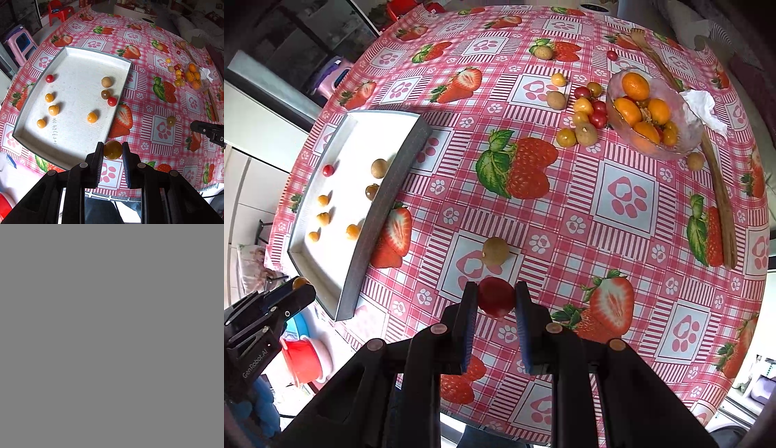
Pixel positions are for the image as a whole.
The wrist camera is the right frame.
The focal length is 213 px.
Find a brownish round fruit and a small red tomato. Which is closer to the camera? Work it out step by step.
Brownish round fruit: pixel (496, 251), depth ≈ 19.1 cm
Small red tomato: pixel (496, 297), depth ≈ 11.3 cm
Depths: 11.3 < 19.1
Closer: small red tomato
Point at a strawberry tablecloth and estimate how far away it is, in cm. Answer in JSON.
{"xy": [624, 193], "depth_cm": 18.8}
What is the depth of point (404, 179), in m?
0.245
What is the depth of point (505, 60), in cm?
25.2
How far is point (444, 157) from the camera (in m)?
0.239
